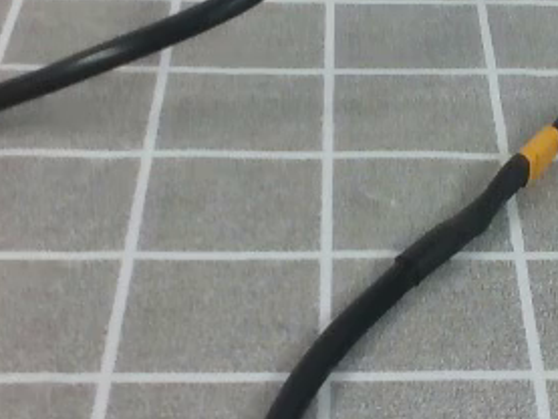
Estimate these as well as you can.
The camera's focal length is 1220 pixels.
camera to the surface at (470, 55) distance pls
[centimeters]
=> 37.4 cm
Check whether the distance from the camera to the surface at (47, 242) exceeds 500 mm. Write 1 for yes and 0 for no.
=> 0
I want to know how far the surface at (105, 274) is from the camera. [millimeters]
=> 310 mm
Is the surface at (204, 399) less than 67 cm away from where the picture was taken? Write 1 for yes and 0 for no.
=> 1
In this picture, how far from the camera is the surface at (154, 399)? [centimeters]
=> 27.9 cm
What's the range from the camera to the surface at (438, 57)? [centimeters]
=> 37.4 cm
